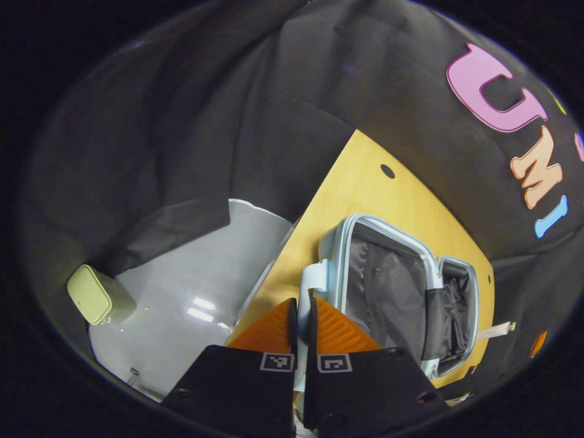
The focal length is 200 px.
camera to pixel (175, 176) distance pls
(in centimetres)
53.8 centimetres.
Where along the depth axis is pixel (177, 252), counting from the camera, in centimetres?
74.8 centimetres.
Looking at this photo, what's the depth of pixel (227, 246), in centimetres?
87.2 centimetres.
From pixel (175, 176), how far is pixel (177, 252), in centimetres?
40.2 centimetres.
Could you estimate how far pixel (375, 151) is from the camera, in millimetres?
536 millimetres.
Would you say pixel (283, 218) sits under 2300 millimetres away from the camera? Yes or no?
Yes.
